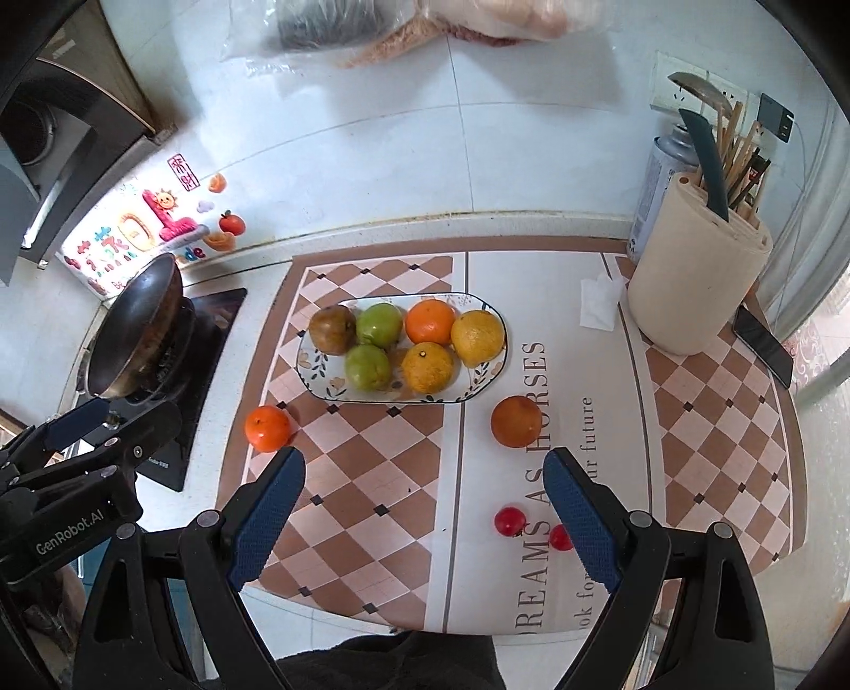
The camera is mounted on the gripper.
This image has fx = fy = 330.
Q: So the gripper opens to 6 inches. Is the yellow lemon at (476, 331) narrow enough for it? True or false?
A: true
Q: Imagine someone sliding the yellow lemon over to the floral plate at (323, 374). Right or left, in the image?
A: left
